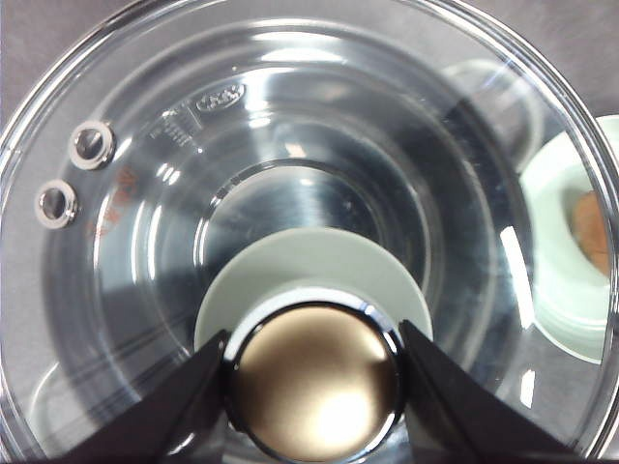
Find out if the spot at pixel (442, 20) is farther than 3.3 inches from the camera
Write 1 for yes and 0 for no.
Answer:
1
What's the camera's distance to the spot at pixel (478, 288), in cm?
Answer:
approximately 25.6 centimetres
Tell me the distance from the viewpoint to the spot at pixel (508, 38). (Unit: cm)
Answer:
approximately 15.2 centimetres
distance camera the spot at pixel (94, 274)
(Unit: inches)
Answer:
approximately 8.2 inches
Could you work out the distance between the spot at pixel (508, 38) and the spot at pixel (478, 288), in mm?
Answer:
approximately 147 millimetres
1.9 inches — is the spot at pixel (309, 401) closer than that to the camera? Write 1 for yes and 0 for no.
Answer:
0
